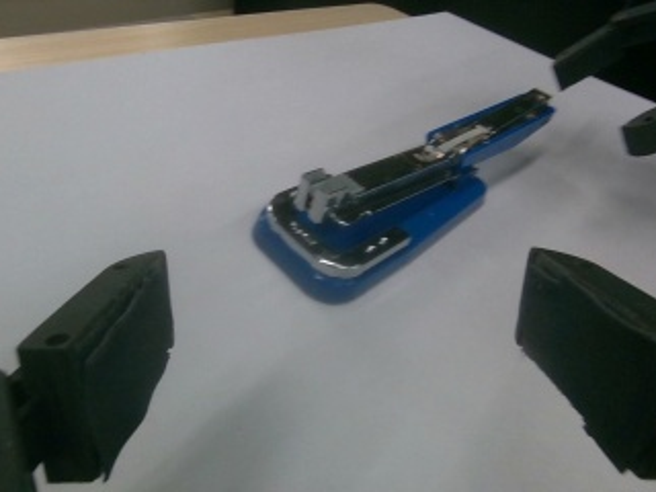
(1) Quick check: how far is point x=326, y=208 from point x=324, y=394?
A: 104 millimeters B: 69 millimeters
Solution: B: 69 millimeters
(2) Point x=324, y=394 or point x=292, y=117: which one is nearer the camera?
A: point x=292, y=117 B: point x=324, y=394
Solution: B: point x=324, y=394
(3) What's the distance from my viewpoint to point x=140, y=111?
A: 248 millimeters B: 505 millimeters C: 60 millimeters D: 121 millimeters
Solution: A: 248 millimeters
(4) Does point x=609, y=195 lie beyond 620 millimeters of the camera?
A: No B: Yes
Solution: A: No
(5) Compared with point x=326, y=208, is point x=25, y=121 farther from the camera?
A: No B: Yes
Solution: B: Yes
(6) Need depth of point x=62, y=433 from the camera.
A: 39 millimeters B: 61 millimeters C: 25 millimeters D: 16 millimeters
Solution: B: 61 millimeters
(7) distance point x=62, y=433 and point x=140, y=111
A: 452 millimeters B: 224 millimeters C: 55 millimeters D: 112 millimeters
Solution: B: 224 millimeters
